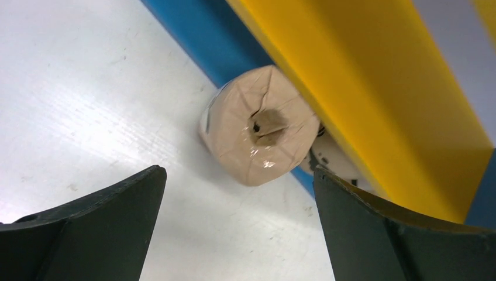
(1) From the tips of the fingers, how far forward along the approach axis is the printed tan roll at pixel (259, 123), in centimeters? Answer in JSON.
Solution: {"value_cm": 10.1}
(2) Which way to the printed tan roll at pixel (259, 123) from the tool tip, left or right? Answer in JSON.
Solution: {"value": "right"}
